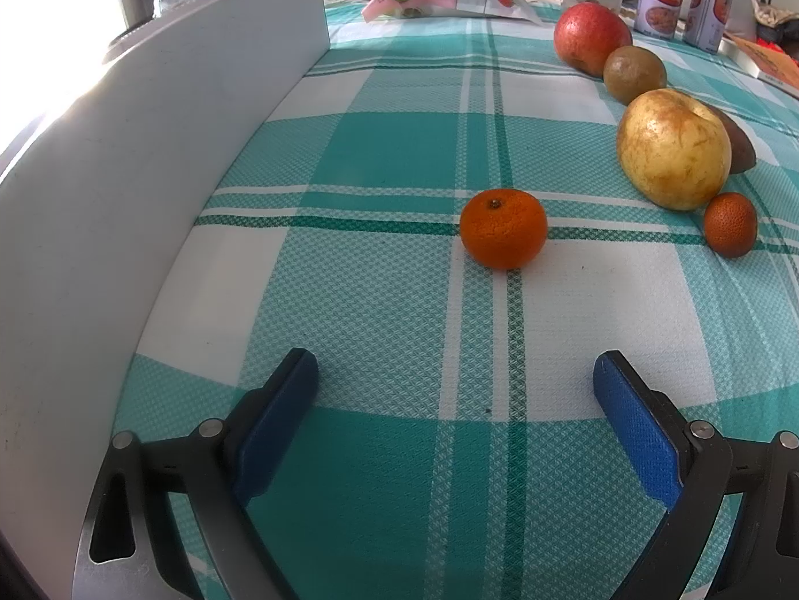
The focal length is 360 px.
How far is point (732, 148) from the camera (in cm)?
15.7
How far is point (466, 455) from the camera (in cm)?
9.6
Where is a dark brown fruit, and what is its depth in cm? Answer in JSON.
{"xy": [633, 70], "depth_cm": 19.9}
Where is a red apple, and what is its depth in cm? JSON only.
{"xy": [592, 31], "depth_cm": 22.0}
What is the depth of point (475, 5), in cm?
34.3
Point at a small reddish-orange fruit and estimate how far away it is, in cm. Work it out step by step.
Pixel: (502, 224)
Endpoints: (459, 229), (547, 229)
Span in the image = 547 − 459 = 88 px
Real span ≈ 3.3 cm
Depth = focal length × real span ÷ span in the image = 360 × 3.3 ÷ 88 = 13.5 cm
